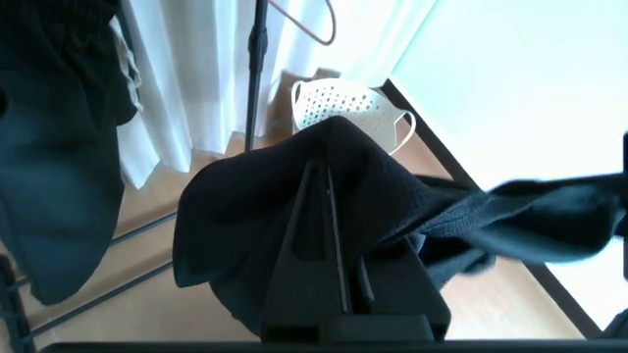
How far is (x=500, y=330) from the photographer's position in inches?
50.72

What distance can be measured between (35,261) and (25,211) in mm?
91

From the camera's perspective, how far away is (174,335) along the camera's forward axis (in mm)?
1036

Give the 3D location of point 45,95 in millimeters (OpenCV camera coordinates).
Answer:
(-253, -77, 305)

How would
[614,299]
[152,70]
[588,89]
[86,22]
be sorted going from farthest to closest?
[614,299], [588,89], [152,70], [86,22]

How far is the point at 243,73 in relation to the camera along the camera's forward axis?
1.13m

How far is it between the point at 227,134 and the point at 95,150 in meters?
0.92

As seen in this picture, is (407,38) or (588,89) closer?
(588,89)

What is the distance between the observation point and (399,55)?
1.60 meters

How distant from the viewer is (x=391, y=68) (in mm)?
1673

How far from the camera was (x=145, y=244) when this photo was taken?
3.799 ft

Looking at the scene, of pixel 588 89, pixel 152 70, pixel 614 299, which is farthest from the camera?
pixel 614 299

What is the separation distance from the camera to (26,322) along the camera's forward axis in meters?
0.97

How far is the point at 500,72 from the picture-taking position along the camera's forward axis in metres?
1.26

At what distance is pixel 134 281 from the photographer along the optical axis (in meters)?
1.09

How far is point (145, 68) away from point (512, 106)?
51.66 inches

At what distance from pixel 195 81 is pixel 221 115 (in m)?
0.16

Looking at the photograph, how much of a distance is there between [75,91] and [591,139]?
1.44m

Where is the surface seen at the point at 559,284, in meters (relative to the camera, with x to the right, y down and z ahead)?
(1.078, 0.471, 1.364)

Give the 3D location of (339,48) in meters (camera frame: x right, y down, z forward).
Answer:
(0.115, -0.510, 1.279)

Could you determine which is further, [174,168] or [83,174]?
[174,168]

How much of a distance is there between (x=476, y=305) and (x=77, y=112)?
58.54 inches

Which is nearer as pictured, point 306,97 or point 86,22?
point 86,22
